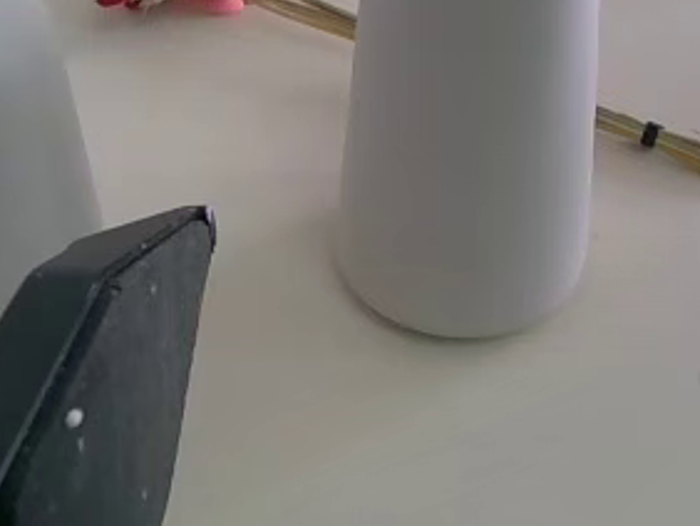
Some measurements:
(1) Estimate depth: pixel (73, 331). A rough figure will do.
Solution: 3 inches
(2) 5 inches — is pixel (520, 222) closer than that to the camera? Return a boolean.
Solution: false
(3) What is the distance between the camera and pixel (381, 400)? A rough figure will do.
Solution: 11 inches
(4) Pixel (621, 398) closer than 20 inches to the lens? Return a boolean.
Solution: true
